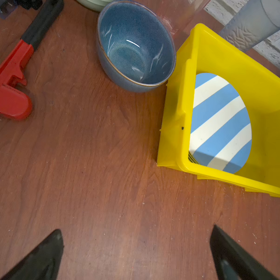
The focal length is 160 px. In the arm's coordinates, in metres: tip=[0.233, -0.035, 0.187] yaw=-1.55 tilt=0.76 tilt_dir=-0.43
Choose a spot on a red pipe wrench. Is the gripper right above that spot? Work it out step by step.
Red pipe wrench: pixel (6, 89)
Going straight down, the gripper lands at: (93, 200)
Error right in the image ≈ -0.126 m
Error up in the image ≈ 0.144 m
Image right, in the arm's axes = (cos(yaw), sin(yaw)) = (cos(-1.55), sin(-1.55)) = (0.021, -1.000)
Image up, in the arm's axes = (-sin(yaw), cos(yaw)) = (1.000, 0.021)
Move = error right · image right + error up · image up = -0.126 · (0.021, -1.000) + 0.144 · (1.000, 0.021) = (0.141, 0.129) m
Target = tip + move = (0.233, -0.035) + (0.141, 0.129) = (0.374, 0.094) m
Distance to move = √(0.141² + 0.129²) = 0.191 m
Lined up (within 0.02 m)? 0.191 ≥ 0.02, so no
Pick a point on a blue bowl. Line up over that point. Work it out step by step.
Blue bowl: pixel (135, 48)
Going straight down, the gripper lands at: (93, 200)
Error right in the image ≈ 0.066 m
Error up in the image ≈ 0.275 m
Image right, in the arm's axes = (cos(yaw), sin(yaw)) = (cos(-1.55), sin(-1.55)) = (0.021, -1.000)
Image up, in the arm's axes = (-sin(yaw), cos(yaw)) = (1.000, 0.021)
Move = error right · image right + error up · image up = 0.066 · (0.021, -1.000) + 0.275 · (1.000, 0.021) = (0.276, -0.060) m
Target = tip + move = (0.233, -0.035) + (0.276, -0.060) = (0.509, -0.095) m
Distance to move = √(0.276² + (-0.060)²) = 0.282 m
Lined up before moving (within 0.02 m)? 0.282 ≥ 0.02, so no
